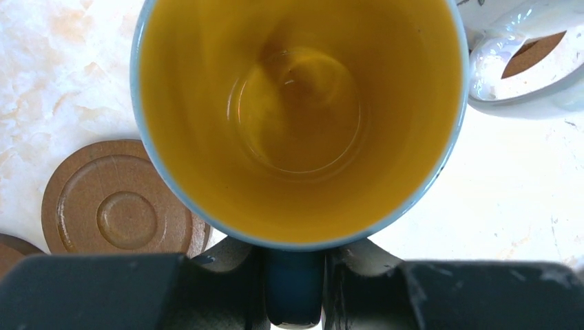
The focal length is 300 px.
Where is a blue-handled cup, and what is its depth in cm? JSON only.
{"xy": [299, 94], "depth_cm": 13.5}
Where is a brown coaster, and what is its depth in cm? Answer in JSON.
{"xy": [112, 212], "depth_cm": 19.8}
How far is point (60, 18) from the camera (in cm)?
19.0
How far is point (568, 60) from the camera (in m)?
0.193
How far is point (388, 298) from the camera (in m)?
0.048
